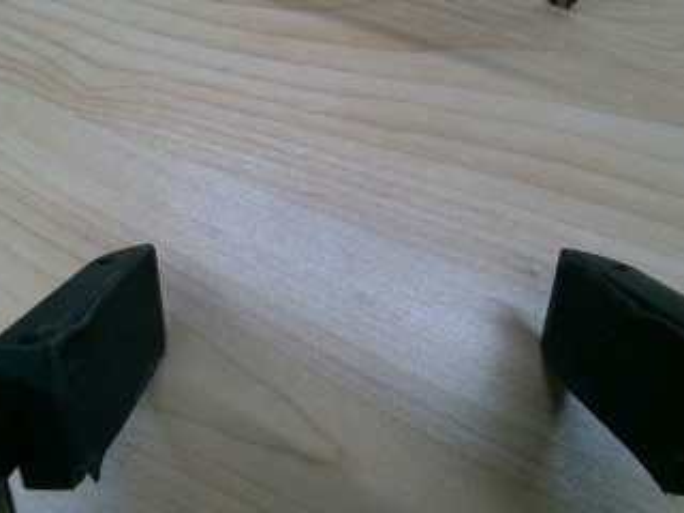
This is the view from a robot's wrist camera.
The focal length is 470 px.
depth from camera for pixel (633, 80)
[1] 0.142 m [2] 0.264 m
1

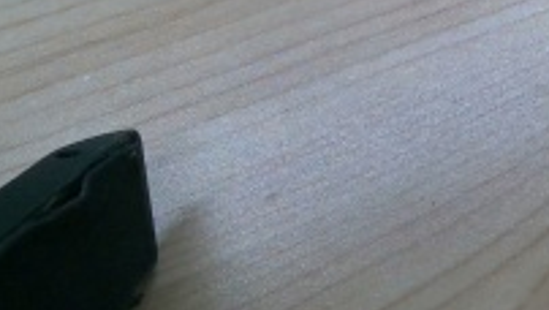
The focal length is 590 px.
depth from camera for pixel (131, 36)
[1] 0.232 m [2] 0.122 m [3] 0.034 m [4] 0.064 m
2

